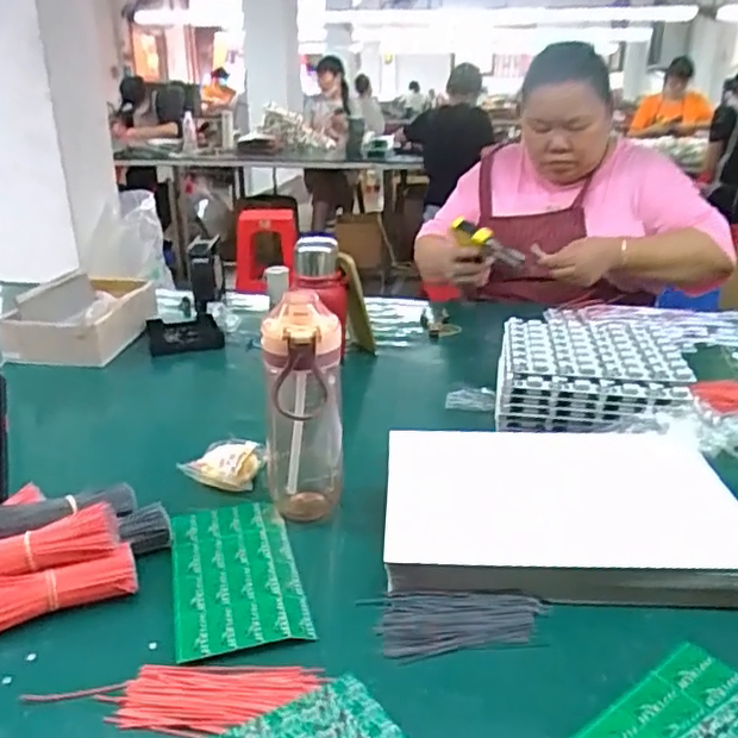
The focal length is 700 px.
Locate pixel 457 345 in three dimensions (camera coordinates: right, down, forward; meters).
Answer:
(0.144, -0.038, 1.133)

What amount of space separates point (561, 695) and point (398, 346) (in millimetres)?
705

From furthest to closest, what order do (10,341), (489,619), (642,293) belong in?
(642,293) → (10,341) → (489,619)

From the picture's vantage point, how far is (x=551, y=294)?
1.357m

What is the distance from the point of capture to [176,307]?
1267 millimetres

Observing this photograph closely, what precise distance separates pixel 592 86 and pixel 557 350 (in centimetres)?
56.6

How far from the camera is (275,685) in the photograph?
491mm

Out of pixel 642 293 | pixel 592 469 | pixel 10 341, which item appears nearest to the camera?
pixel 592 469

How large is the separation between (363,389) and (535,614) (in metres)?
0.468

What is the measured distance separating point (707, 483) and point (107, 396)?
2.788 ft

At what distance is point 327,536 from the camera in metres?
0.664

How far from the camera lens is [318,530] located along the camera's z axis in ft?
2.216

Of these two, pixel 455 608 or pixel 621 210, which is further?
pixel 621 210

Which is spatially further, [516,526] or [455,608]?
[516,526]

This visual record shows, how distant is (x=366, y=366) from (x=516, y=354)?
0.759 ft

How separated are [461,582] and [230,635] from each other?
18.6 cm

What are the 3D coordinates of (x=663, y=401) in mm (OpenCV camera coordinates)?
(328, 36, 776)

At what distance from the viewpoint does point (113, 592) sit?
1.885 ft

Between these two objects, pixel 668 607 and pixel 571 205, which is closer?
pixel 668 607

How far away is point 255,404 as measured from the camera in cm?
89.8

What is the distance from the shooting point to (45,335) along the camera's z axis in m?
1.018

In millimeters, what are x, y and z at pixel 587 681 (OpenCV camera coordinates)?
(153, 218, 487)

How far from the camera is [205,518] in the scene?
0.671m
